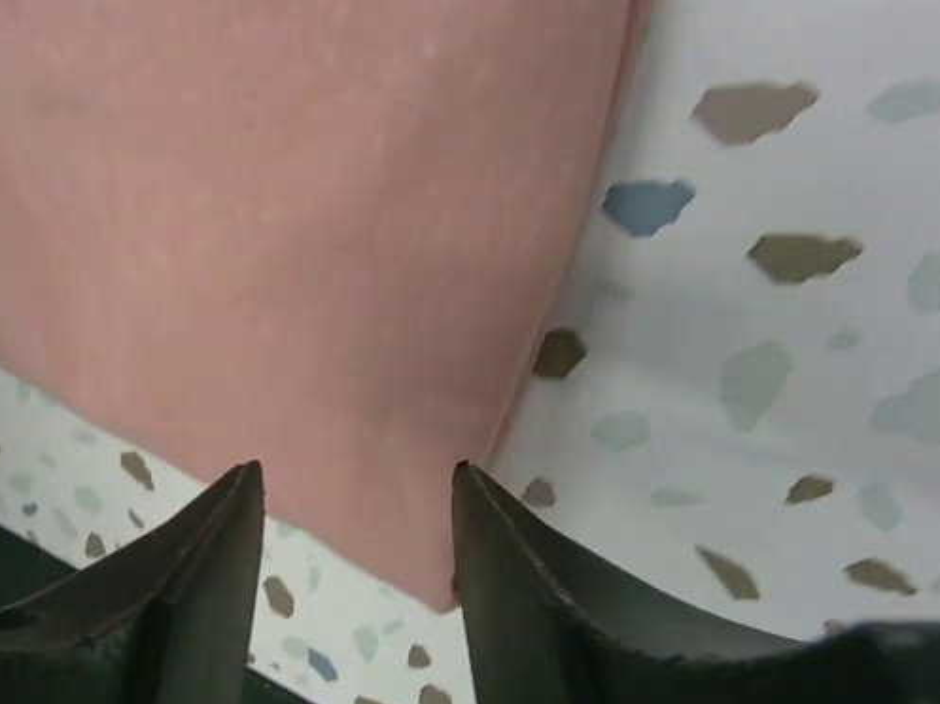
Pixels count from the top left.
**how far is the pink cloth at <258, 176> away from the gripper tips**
Around 0.084 m.

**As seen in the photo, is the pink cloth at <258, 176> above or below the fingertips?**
Above.

